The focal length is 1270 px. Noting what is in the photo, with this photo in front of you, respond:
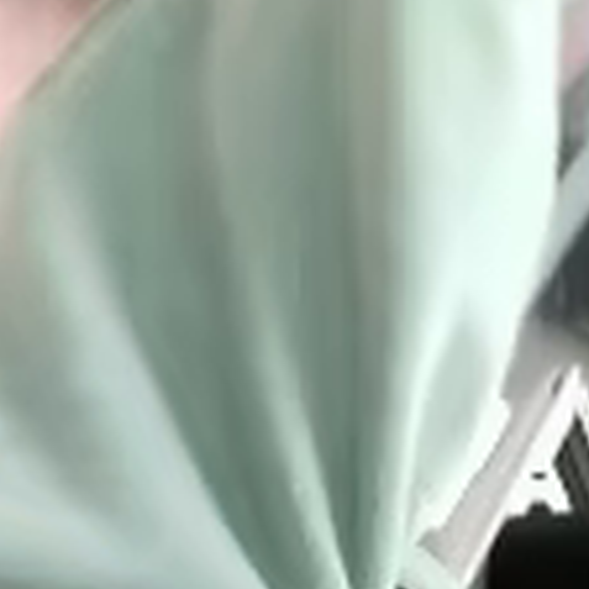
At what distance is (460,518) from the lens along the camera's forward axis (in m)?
0.721

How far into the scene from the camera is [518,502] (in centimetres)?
74.4

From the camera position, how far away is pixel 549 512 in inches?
28.38

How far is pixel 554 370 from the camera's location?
851 millimetres

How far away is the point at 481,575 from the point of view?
694 millimetres
